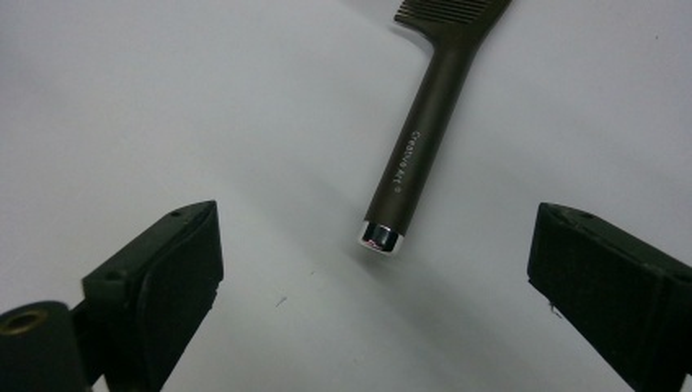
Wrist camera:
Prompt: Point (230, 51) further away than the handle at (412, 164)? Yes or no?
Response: yes

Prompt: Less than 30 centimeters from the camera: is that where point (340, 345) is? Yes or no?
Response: yes

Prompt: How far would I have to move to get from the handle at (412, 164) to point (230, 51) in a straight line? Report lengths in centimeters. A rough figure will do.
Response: 12 centimeters

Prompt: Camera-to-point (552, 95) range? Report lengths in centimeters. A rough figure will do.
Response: 17 centimeters

